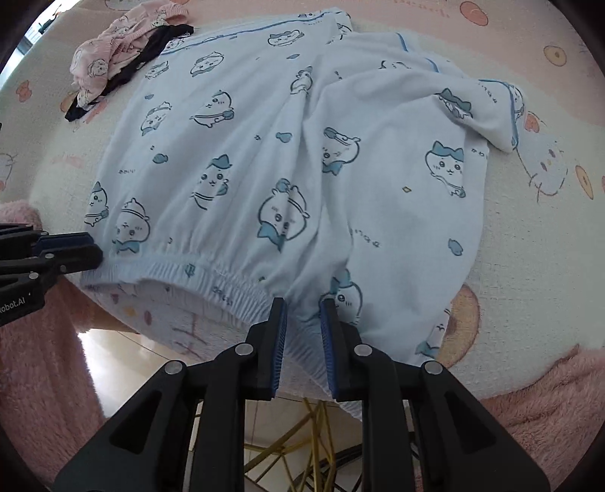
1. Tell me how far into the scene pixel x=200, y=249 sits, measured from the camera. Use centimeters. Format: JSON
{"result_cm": 14.6}
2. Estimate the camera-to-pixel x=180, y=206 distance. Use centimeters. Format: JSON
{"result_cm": 15.2}
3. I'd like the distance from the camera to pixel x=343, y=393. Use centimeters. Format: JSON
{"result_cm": 6.3}
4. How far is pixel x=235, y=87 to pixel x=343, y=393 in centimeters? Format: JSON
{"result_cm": 23.6}
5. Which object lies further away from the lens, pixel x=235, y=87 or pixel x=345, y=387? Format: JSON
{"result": "pixel x=235, y=87"}
